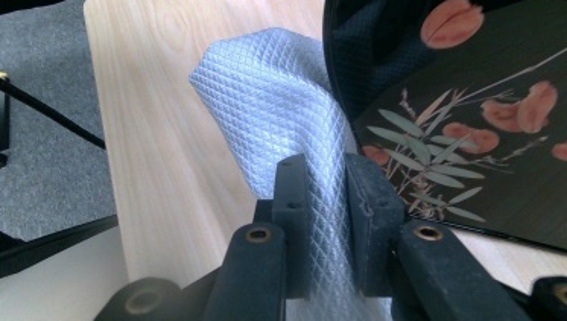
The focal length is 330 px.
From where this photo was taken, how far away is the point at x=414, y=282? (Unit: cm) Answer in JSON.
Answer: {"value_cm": 6.2}
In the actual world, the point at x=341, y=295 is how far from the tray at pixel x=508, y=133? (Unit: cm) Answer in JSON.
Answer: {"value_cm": 8.4}
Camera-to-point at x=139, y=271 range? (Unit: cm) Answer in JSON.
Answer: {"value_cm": 18.5}
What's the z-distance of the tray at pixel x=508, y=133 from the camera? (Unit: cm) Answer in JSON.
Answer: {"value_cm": 11.3}
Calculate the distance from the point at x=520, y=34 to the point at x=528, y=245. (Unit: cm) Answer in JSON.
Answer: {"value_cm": 13.2}
